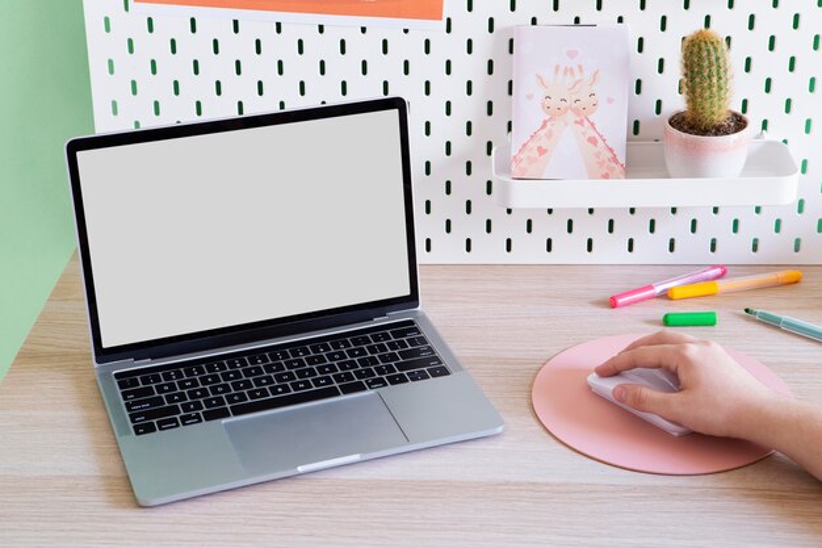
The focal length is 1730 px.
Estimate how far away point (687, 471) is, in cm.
134.1
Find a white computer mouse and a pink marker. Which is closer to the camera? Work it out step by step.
White computer mouse: at (645, 380), depth ≈ 141.4 cm
Pink marker: at (666, 285), depth ≈ 159.1 cm
Compare the depths: 141.4 < 159.1
Closer to the camera: white computer mouse
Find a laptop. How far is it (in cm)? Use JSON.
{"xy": [260, 298], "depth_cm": 150.0}
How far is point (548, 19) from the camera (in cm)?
157.8
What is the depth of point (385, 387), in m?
1.440
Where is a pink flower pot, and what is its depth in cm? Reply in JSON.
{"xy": [704, 153], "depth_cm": 153.5}
